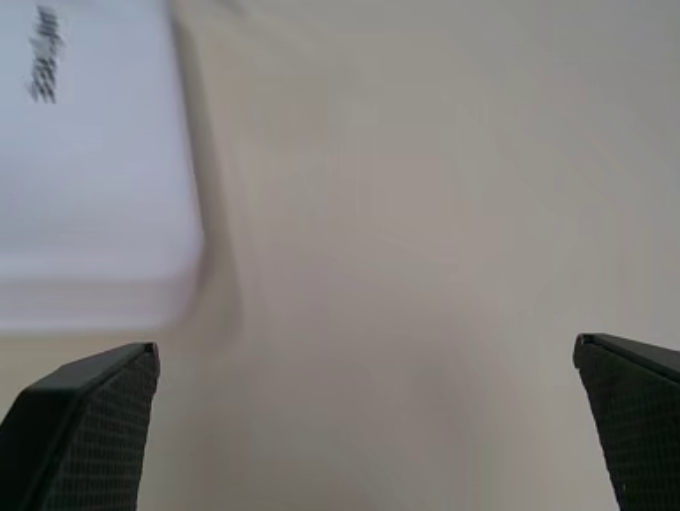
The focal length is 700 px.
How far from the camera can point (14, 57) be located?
0.200m

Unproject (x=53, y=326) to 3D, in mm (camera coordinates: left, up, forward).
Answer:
(70, -17, 167)

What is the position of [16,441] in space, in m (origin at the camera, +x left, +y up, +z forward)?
(0.031, -0.018, 0.065)

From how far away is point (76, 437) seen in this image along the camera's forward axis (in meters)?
0.068

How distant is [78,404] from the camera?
0.071 meters

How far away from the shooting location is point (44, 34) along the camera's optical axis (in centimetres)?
21.0

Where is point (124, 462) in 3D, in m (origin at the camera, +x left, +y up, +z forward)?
(0.026, -0.025, 0.083)

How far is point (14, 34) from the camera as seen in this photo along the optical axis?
0.207 metres

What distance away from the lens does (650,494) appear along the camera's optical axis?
0.081 metres

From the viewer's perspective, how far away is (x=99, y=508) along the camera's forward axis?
0.072 meters

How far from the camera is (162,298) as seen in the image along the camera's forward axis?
0.556 ft

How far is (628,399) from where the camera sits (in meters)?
0.087

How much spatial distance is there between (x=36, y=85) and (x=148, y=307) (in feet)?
0.248
